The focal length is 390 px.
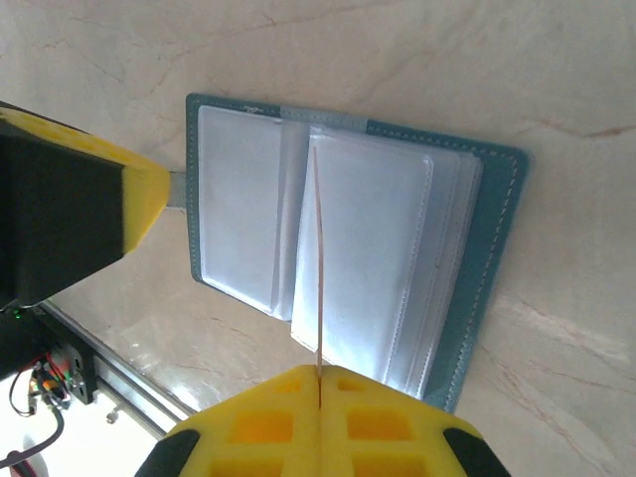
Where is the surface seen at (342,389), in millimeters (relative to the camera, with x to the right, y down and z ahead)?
(6, 30, 79)

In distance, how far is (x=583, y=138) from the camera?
0.113 meters

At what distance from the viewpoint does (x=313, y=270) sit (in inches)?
6.43

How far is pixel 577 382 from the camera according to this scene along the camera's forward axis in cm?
13.3

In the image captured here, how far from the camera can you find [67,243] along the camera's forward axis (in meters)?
0.131

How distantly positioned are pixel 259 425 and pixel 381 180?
0.282 ft

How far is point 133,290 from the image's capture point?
11.09 inches

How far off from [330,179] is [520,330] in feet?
0.287

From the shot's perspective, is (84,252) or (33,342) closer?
(84,252)

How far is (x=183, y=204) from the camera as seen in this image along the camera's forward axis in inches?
8.54

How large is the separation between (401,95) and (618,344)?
0.356 feet

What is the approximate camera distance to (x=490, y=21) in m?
0.118

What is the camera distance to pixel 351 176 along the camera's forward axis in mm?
137

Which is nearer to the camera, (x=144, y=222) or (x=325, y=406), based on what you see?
(x=325, y=406)

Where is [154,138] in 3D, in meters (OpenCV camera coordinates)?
(-0.090, -0.058, 0.221)

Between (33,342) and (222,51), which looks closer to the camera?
(222,51)

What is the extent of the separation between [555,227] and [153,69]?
200mm

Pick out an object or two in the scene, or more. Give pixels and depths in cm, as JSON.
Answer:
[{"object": "credit card", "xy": [320, 254], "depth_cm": 15.4}, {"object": "card holder", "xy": [497, 229], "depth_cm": 13.1}]
